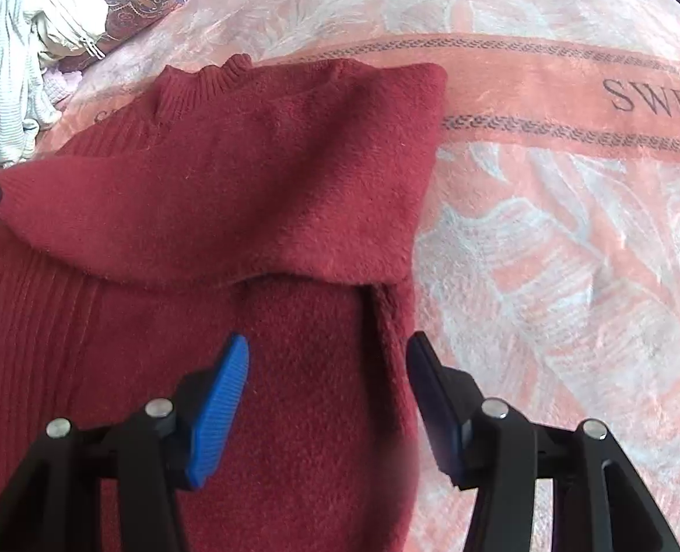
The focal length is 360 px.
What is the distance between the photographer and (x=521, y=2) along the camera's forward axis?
10.63 inches

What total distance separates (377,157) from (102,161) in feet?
0.913

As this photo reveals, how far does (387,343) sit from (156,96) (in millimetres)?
344

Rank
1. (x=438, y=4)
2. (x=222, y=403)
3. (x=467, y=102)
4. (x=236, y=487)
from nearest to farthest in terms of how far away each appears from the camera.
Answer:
(x=222, y=403) < (x=236, y=487) < (x=467, y=102) < (x=438, y=4)

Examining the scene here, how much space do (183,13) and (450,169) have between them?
0.562 meters

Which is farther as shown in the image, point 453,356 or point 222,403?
point 453,356

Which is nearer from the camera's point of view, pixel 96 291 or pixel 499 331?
pixel 499 331

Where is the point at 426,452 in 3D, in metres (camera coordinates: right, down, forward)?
(0.042, 0.086, 0.156)

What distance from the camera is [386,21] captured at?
0.962 ft

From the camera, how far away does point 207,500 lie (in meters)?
0.160

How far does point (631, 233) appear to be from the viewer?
168 millimetres

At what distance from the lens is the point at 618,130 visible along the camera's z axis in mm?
194

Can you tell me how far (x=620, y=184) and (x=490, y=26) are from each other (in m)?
0.200

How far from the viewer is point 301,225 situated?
17.4 cm

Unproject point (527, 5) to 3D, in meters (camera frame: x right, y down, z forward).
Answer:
(0.210, -0.289, 0.266)

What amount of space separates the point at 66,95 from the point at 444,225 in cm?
68.6

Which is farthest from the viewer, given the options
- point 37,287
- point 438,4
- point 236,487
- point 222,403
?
point 438,4

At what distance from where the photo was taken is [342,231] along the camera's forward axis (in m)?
0.177

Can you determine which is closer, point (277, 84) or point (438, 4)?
point (277, 84)

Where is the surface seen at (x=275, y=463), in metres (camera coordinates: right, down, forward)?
(-0.031, 0.094, 0.161)

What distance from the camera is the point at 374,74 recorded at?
232 millimetres

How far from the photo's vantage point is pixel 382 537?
0.438ft

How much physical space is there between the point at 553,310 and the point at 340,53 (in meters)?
0.277
